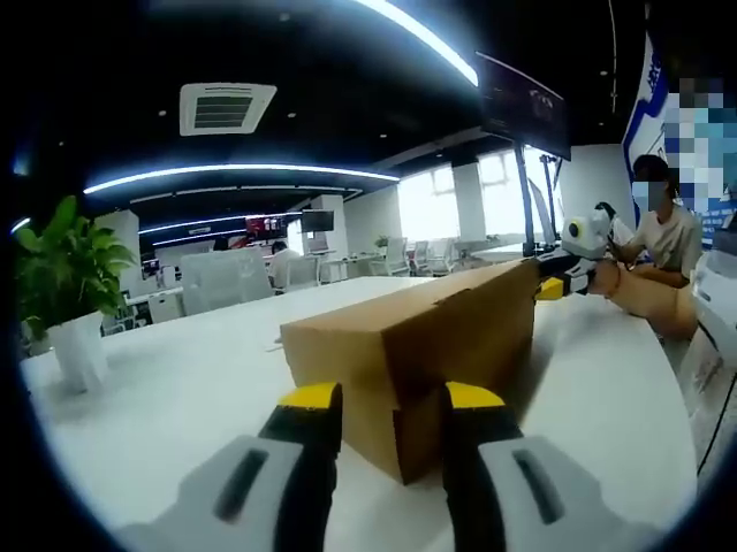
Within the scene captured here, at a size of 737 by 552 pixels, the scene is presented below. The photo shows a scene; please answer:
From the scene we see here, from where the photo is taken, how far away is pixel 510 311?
0.690 ft

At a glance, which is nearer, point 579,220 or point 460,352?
point 460,352

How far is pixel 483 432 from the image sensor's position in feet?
0.22

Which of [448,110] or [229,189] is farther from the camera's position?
[229,189]

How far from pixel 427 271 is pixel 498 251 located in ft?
6.83

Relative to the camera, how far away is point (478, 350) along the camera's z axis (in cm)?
16.2

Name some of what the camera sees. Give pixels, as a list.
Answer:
- person (668, 236)
- white pot (80, 354)

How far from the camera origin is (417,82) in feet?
6.92

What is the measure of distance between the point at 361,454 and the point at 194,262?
3.808 ft

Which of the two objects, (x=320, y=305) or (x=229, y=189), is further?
(x=229, y=189)

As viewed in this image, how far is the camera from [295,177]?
4636 mm

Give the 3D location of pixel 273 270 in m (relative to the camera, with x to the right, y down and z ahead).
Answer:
(-1.347, -0.114, 2.707)

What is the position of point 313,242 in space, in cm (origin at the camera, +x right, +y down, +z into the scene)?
(-117.4, -62.5, 382.9)

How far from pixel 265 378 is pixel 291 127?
3.38 meters

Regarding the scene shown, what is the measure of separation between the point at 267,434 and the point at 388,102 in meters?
3.39

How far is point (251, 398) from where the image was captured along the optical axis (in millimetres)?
235

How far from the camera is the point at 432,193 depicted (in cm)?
500.6

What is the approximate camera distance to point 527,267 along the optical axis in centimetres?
26.2
